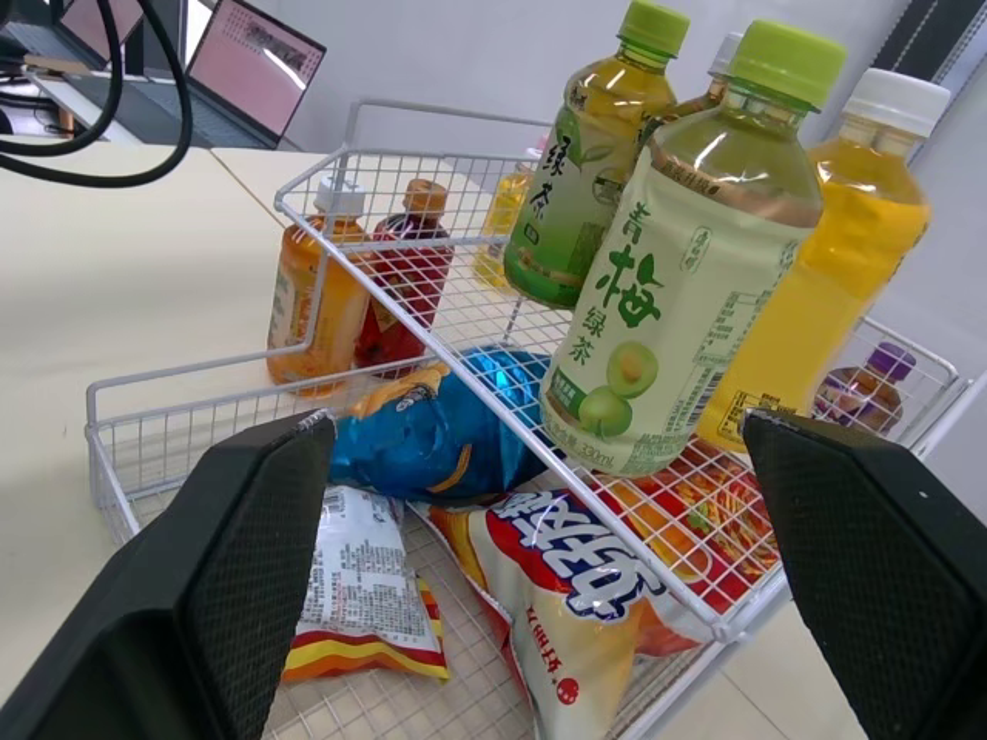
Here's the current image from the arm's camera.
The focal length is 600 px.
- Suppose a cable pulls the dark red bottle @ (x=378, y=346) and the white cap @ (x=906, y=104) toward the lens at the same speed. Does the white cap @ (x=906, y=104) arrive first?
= yes
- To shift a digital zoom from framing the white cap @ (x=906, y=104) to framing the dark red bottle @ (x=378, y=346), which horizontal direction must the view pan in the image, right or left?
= left
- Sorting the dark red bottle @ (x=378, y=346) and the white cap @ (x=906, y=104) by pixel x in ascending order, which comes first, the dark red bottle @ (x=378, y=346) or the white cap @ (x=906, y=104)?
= the dark red bottle
